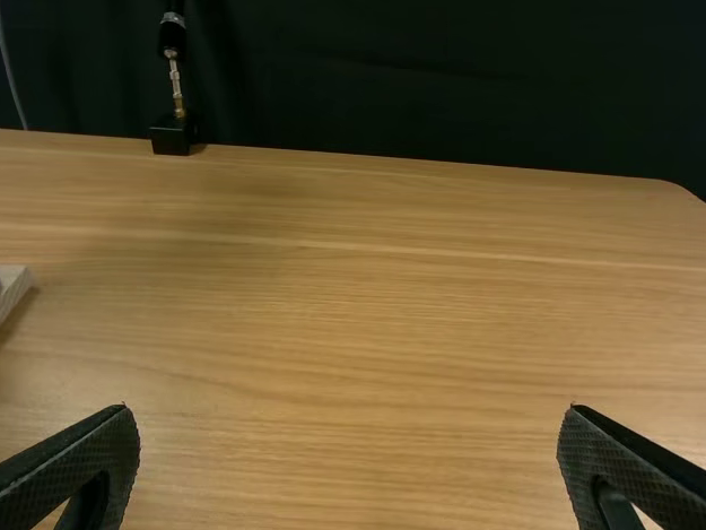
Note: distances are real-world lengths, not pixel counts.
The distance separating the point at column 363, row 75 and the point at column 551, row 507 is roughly 60 cm.
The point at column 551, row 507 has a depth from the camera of 23 cm.
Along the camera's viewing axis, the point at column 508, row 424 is 27 cm out.
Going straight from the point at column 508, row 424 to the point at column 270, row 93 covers 59 cm.
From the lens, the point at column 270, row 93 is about 68 cm away.
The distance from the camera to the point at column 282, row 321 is 33 cm.
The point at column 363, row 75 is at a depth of 66 cm.
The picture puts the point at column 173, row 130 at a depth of 55 cm.
